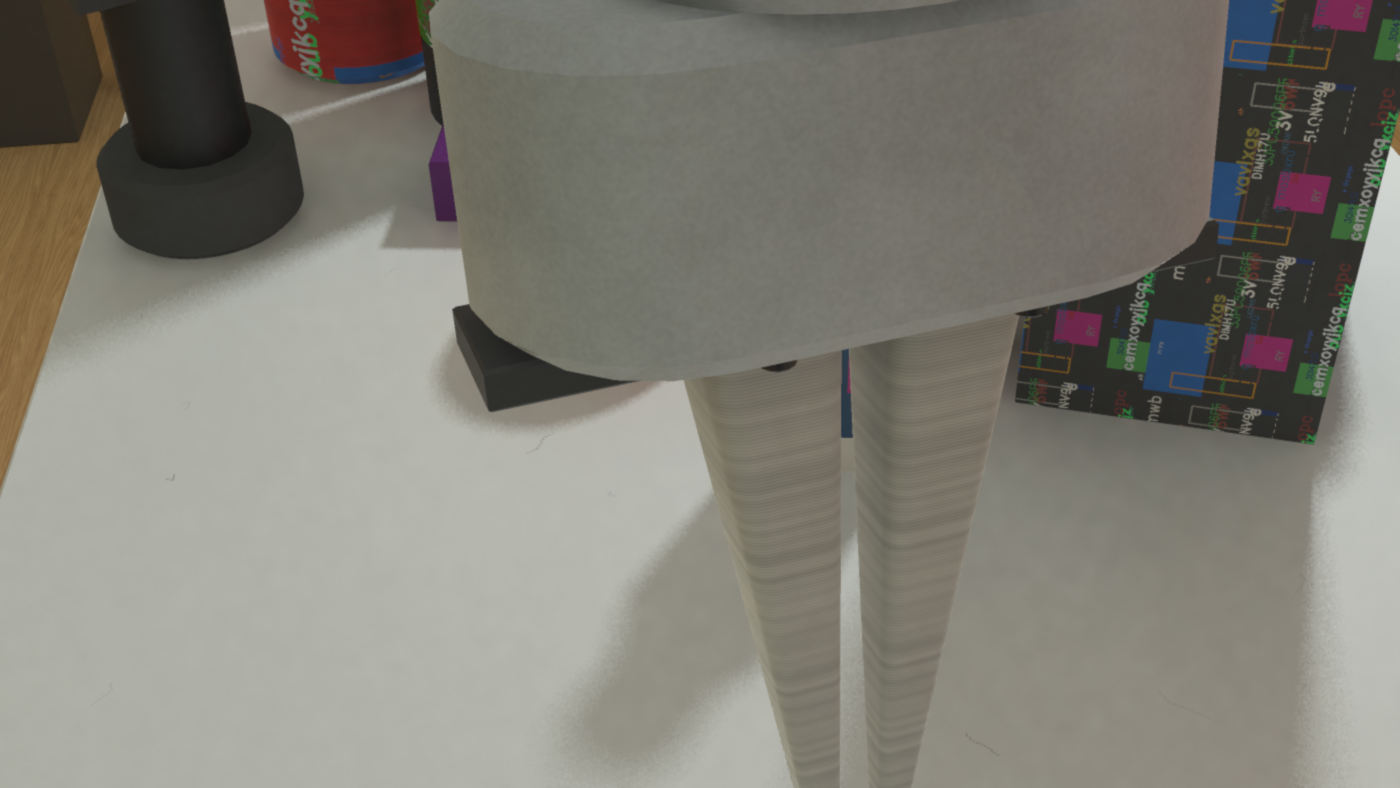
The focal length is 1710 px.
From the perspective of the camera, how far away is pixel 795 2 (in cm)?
17.9

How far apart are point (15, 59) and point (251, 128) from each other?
137.2 cm

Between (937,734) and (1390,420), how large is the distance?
0.224 meters

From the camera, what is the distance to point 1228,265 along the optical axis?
562mm

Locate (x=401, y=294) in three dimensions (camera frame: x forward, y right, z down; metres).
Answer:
(0.682, -0.119, -0.040)

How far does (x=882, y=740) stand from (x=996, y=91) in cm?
11.5

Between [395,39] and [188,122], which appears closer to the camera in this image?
[188,122]

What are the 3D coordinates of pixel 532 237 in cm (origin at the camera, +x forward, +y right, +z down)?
(19.4, -1.9, -1.8)

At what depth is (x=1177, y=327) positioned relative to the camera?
0.581 meters

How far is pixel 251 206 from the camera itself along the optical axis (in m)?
0.699

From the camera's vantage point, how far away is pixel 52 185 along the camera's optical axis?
1932mm

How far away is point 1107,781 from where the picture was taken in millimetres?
483

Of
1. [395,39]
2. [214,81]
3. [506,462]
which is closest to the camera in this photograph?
[506,462]

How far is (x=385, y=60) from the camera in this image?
81.4 cm

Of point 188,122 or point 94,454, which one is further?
point 188,122

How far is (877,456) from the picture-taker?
0.241 m

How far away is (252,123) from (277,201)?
40mm

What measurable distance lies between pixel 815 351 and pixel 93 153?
6.365 ft

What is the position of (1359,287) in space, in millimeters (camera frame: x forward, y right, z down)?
(671, 258, -42)

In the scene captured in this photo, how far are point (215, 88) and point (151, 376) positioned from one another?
122mm

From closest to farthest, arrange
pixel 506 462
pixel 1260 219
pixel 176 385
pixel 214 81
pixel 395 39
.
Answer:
pixel 1260 219
pixel 506 462
pixel 176 385
pixel 214 81
pixel 395 39

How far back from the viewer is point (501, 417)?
0.619 m

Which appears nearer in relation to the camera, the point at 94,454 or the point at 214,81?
the point at 94,454
